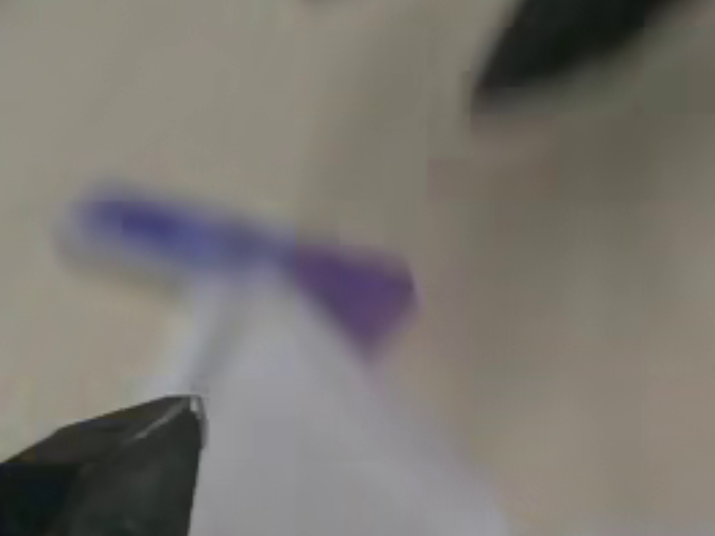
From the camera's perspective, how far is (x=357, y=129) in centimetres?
34.5

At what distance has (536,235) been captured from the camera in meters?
0.29

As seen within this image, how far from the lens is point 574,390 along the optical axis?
0.26 meters

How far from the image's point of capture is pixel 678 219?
0.29 meters

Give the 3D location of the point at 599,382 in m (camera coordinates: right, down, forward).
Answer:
(0.059, 0.028, 0.256)

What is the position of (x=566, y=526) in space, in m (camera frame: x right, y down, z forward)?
(0.046, 0.056, 0.228)

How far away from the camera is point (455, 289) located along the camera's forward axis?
0.939 feet

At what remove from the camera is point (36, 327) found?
0.31m

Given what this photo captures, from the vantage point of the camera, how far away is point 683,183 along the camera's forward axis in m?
0.30

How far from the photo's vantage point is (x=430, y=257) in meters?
0.30

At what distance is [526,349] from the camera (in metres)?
0.27
